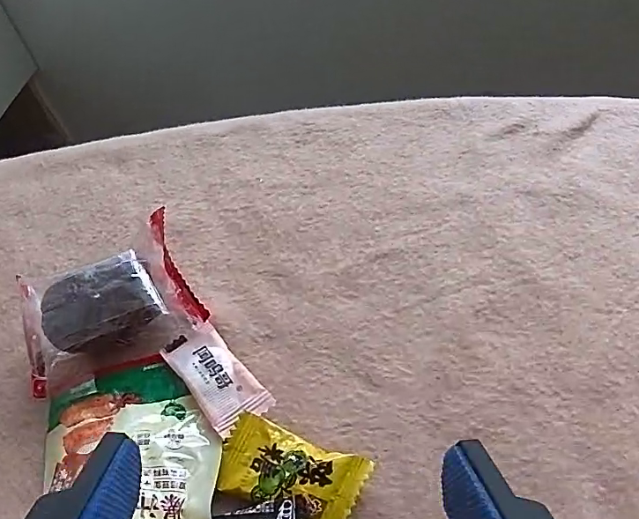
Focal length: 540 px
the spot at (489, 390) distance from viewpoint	16.9 centimetres.
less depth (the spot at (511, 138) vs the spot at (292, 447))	The spot at (292, 447).
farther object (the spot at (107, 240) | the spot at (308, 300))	The spot at (107, 240).
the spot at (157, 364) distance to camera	19.7 centimetres.
